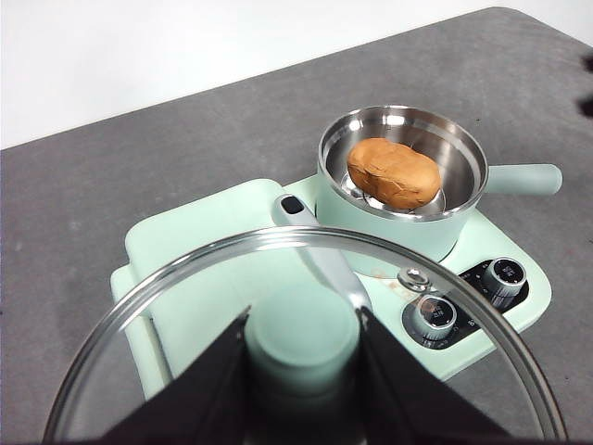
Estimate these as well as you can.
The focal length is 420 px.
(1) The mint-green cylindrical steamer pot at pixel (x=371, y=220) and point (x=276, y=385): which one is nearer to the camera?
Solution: point (x=276, y=385)
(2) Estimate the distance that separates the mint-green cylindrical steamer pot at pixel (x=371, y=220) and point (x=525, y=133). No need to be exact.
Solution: 0.42 m
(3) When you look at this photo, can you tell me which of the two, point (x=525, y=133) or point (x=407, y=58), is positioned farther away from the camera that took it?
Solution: point (x=407, y=58)
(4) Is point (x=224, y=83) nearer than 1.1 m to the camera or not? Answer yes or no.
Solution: yes
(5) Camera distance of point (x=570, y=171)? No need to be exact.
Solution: 0.59 m
